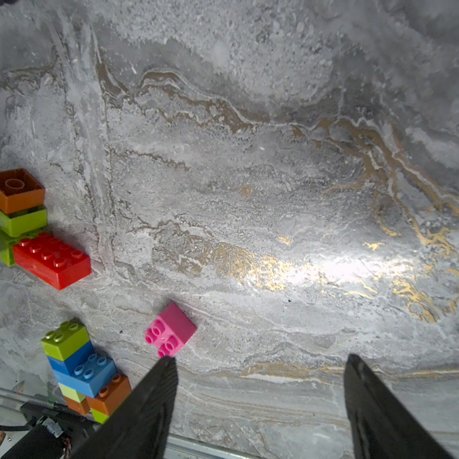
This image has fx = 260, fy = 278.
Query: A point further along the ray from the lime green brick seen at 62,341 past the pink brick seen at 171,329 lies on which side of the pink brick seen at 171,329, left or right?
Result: right
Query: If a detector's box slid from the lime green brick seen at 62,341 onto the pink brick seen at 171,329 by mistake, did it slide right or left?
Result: right
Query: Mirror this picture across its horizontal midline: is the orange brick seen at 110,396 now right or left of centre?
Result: left
